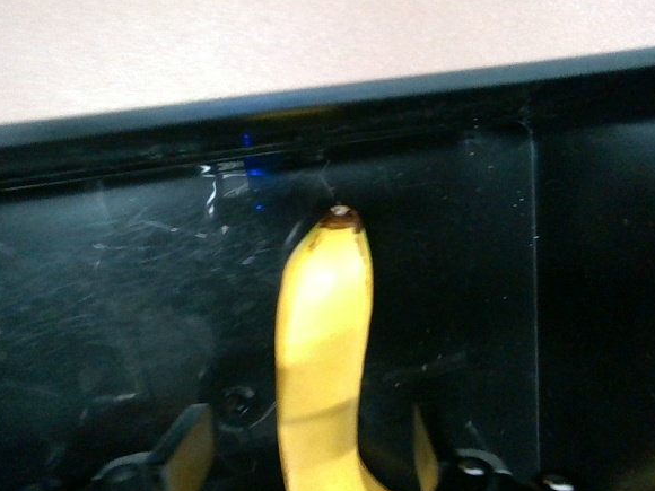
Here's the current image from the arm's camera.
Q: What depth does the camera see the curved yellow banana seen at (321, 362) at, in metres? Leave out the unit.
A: 0.169
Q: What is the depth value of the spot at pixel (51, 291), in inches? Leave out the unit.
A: 7.2
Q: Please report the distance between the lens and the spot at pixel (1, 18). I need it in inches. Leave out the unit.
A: 6.4
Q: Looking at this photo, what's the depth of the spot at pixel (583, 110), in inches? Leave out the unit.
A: 7.0
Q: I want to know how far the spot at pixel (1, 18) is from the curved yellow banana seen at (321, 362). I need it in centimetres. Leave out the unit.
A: 17.2
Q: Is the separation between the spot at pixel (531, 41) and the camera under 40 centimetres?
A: Yep
